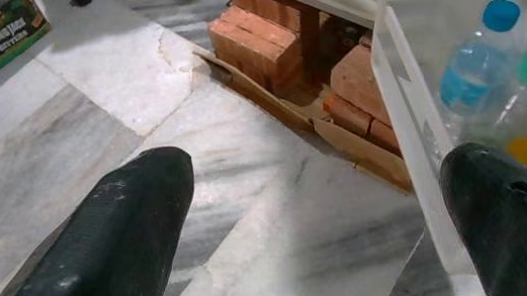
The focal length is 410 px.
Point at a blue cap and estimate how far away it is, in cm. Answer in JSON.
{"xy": [502, 12], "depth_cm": 36.7}
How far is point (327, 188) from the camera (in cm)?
84.7
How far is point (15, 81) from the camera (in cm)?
108.4
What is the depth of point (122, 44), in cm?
111.8
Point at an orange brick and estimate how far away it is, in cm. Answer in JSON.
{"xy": [353, 83], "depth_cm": 76.3}
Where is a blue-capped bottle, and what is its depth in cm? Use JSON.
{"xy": [481, 63], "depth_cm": 41.3}
